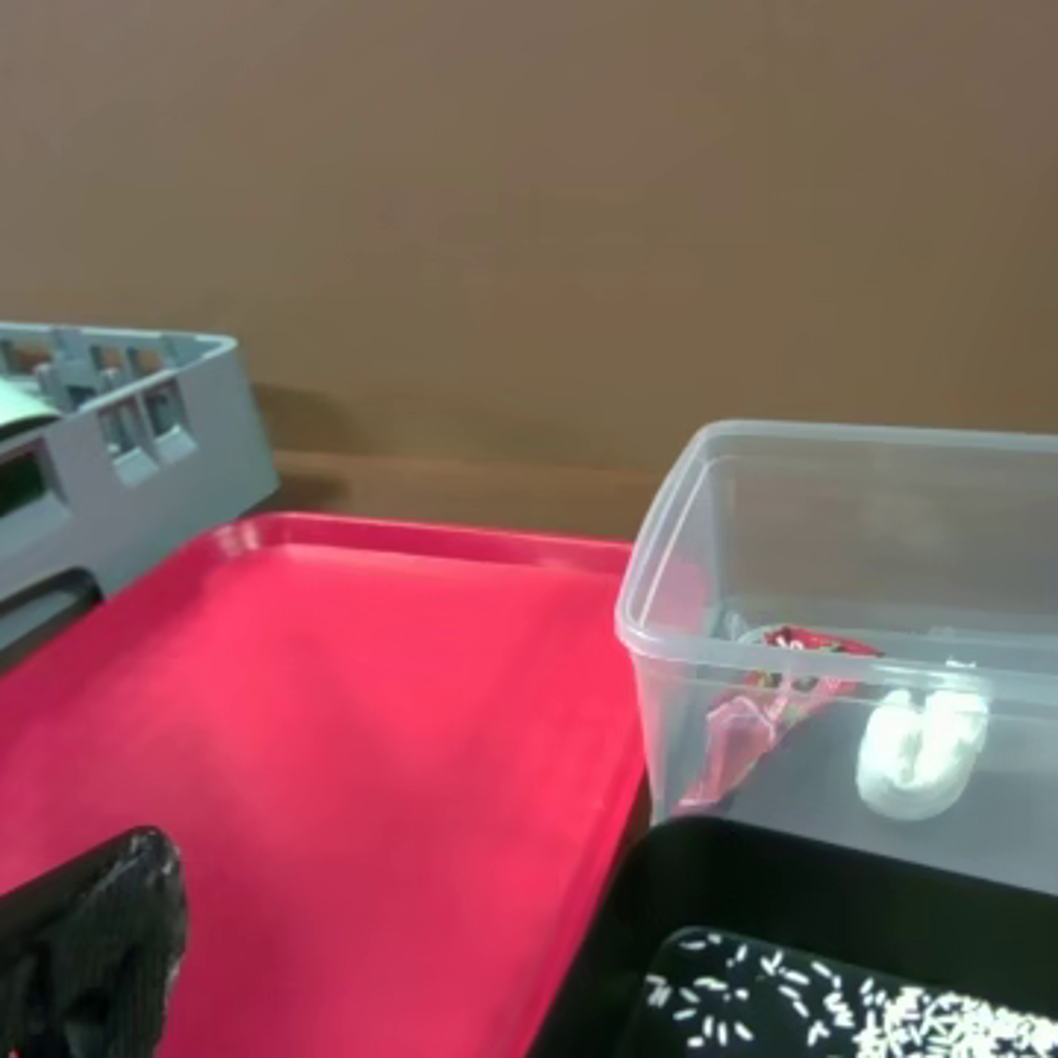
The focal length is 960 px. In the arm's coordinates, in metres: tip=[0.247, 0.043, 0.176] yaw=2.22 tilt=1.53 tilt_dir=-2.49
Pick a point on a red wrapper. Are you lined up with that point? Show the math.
Red wrapper: at (771, 703)
Going straight down, the gripper lands: below the image
Gap right in the image ≈ 0.035 m
Gap up in the image ≈ 0.159 m
Image right, in the arm's axes = (cos(yaw), sin(yaw)) = (cos(2.22), sin(2.22)) = (-0.605, 0.797)
Image up, in the arm's axes = (-sin(yaw), cos(yaw)) = (-0.797, -0.605)
Move = gap right × image right + gap up × image up = 0.035 × (-0.605, 0.797) + 0.159 × (-0.797, -0.605) = (-0.148, -0.068) m
Goal = tip + move = (0.247, 0.043) + (-0.148, -0.068) = (0.099, -0.025) m
Length of the move = √((-0.148)² + (-0.068)²) = 0.163 m
Lined up (within 0.02 m)? 0.163 ≥ 0.02, so no
